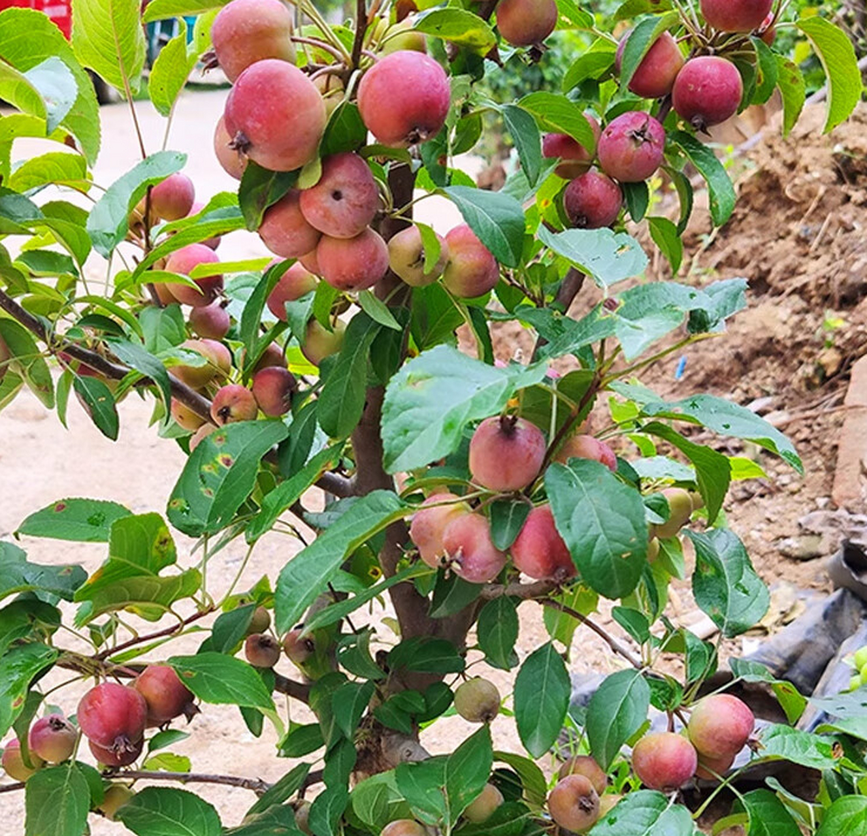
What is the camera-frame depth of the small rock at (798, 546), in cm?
189.2
